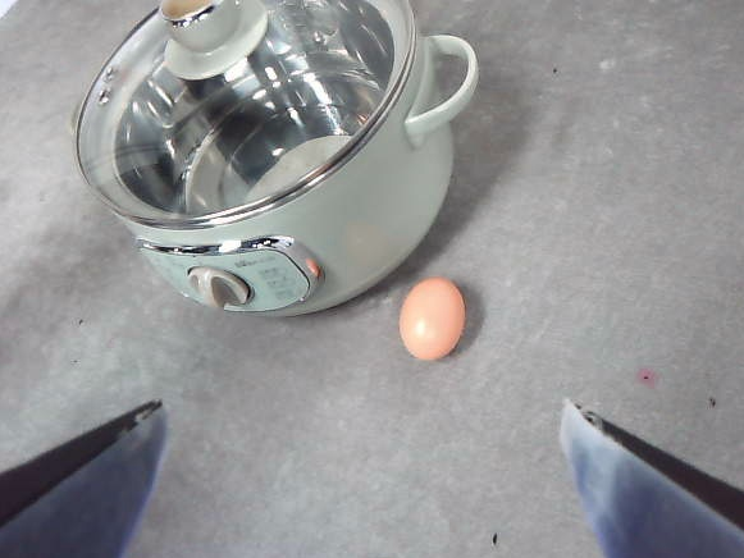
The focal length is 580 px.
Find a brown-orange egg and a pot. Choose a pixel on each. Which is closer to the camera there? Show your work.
Brown-orange egg: at (432, 320), depth ≈ 37.3 cm
Pot: at (266, 141), depth ≈ 49.3 cm
Comparison: 37.3 < 49.3
Closer: brown-orange egg
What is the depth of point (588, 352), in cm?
36.9
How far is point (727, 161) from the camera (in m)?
0.400
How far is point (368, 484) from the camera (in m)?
0.371
